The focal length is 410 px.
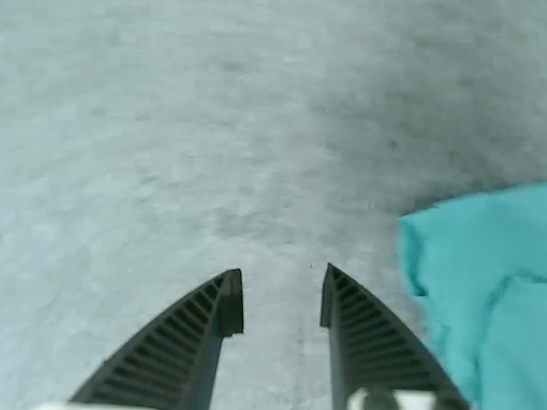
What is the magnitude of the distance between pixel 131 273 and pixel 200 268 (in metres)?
0.047

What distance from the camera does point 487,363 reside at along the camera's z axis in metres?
0.245

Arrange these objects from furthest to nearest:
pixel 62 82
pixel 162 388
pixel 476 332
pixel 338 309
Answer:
1. pixel 62 82
2. pixel 476 332
3. pixel 338 309
4. pixel 162 388

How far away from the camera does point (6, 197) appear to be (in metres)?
0.280

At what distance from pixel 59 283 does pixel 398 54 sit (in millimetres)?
261

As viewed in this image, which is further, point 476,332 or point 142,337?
point 476,332

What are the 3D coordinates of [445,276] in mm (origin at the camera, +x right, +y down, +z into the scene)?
(102, 42, 248)

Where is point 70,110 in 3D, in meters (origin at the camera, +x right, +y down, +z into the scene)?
(-0.135, -0.062, 0.274)

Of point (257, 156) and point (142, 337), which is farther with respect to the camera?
point (257, 156)

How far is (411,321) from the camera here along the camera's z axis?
0.251 meters

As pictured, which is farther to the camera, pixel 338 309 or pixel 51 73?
pixel 51 73

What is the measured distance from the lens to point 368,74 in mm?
252

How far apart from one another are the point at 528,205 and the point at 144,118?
239mm

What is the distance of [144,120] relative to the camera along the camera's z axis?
269 millimetres

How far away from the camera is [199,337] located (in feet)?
0.327

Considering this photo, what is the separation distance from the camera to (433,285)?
0.249 meters

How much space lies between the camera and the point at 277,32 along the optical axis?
25.8 centimetres

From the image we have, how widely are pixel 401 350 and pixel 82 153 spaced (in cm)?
24.7

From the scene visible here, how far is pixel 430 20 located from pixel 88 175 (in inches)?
9.20

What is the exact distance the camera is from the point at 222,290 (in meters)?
0.120

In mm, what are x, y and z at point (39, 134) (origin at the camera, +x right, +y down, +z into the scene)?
(-156, -47, 277)

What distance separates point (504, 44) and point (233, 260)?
20.4 cm

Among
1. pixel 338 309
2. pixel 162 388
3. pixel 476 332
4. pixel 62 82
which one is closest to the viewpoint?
pixel 162 388
